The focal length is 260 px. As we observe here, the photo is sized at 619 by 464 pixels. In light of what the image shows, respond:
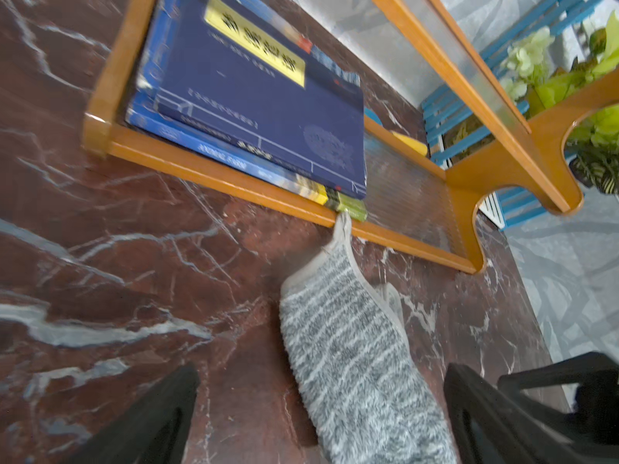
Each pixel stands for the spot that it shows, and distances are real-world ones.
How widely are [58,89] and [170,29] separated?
79 millimetres

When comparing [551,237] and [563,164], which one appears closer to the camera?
[563,164]

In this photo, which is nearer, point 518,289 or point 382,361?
point 382,361

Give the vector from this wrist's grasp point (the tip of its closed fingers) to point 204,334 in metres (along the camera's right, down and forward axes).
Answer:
(-0.072, 0.012, 0.076)

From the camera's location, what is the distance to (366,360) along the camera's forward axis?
212 millimetres

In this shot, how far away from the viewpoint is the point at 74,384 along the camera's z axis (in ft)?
0.43

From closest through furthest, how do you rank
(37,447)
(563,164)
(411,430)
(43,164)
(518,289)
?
(37,447) < (43,164) < (411,430) < (563,164) < (518,289)

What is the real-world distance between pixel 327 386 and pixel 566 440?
179 mm

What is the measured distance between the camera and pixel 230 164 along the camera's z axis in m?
0.20

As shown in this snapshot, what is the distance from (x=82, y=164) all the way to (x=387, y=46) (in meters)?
0.55

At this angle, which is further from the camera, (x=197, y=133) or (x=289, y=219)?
(x=289, y=219)

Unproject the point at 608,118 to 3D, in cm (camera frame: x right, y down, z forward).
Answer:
(45.9, -16.2, 37.6)

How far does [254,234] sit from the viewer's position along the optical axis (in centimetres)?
22.1

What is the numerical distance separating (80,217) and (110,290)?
0.143 ft

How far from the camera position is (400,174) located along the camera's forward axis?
0.40 meters

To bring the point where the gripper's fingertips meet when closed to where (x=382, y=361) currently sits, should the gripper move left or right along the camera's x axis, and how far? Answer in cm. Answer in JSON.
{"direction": "right", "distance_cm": 5.5}

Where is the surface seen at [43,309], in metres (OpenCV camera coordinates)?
(-0.131, 0.036, 0.134)

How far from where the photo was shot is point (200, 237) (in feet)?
0.63

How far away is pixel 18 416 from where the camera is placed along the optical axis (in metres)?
0.12

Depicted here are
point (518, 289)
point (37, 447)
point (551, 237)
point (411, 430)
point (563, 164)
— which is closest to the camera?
point (37, 447)

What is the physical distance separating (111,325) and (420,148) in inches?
19.04

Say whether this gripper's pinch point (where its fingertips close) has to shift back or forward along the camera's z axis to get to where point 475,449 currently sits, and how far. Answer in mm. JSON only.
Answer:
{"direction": "back", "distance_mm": 17}

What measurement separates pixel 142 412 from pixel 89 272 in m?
0.11

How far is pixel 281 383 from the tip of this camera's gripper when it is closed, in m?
0.11

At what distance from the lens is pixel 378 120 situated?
1.469 ft

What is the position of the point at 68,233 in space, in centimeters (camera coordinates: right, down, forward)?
(-13.4, 0.1, 15.0)

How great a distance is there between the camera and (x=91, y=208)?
16.1cm
